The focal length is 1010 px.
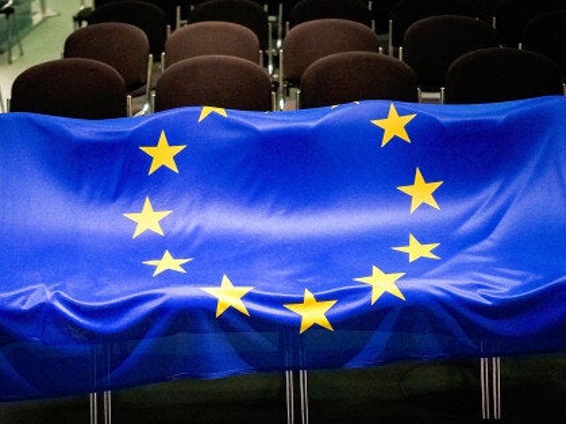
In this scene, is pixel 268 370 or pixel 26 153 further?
pixel 26 153

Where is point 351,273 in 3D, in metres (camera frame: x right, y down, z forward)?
(0.27, 0.24, 4.00)

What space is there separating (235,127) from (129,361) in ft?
4.32

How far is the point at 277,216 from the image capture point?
14.5 ft

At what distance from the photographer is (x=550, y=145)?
15.1ft

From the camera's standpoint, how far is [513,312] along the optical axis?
381 cm

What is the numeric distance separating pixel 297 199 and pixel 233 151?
0.37 m

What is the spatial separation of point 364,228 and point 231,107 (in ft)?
4.33

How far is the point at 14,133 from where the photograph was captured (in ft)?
14.8

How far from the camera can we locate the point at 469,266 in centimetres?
403

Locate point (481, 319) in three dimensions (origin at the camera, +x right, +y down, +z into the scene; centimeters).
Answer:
(74, 40, 380)

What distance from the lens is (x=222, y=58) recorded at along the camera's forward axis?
214 inches

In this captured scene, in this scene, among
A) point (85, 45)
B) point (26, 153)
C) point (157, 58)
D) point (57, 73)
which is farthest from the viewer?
point (157, 58)

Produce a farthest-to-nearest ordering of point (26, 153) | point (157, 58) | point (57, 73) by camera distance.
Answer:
point (157, 58) → point (57, 73) → point (26, 153)

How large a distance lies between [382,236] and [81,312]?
1.31 metres

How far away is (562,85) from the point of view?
5.41 meters

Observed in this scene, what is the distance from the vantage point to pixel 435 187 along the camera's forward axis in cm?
451

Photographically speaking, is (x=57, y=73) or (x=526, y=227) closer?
(x=526, y=227)

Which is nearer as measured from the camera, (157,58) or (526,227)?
(526,227)

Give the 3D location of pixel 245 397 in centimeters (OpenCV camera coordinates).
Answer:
(-16, 80, 435)

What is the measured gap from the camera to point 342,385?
14.6 feet

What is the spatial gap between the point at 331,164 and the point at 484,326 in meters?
1.13

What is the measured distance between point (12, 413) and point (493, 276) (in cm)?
206
